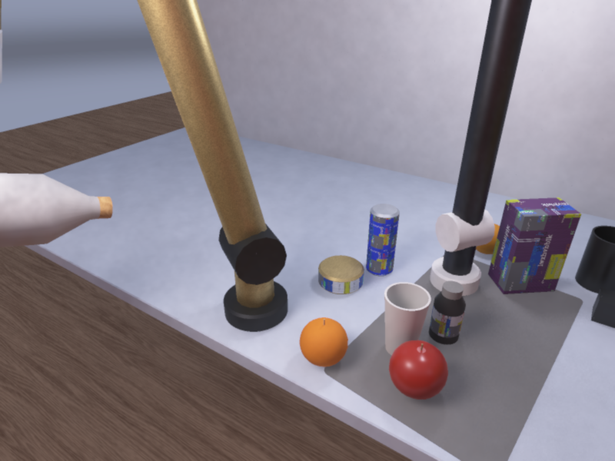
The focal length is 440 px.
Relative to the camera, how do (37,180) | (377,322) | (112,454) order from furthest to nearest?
(112,454) > (377,322) > (37,180)

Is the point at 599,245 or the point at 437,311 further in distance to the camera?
the point at 599,245

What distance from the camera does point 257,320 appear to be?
27.51 inches

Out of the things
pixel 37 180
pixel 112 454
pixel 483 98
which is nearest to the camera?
pixel 37 180

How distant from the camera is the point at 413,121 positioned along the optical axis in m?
1.213

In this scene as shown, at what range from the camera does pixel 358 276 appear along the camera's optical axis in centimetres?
79.1

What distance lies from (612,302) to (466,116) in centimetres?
59.2

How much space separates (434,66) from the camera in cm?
112.1

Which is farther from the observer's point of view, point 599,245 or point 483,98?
point 599,245

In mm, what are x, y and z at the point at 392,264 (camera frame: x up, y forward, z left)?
(-66, 841, -163)

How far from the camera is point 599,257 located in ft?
2.541

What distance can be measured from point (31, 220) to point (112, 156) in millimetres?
998

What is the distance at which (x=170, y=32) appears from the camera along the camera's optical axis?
1.584 feet

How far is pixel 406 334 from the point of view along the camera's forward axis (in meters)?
0.631

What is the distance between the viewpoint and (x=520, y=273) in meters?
0.774

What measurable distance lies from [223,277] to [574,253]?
724mm

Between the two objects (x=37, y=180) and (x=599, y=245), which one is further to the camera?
(x=599, y=245)

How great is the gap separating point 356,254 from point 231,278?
26.2 centimetres

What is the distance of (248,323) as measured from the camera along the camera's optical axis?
701 mm

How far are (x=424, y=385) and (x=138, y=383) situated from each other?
4.104 ft

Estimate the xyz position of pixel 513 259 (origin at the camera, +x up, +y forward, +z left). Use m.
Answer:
(-0.050, 0.757, -0.356)

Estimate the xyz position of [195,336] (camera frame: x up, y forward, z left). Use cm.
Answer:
(-17.7, 73.1, 18.6)

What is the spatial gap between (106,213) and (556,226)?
70.0 centimetres
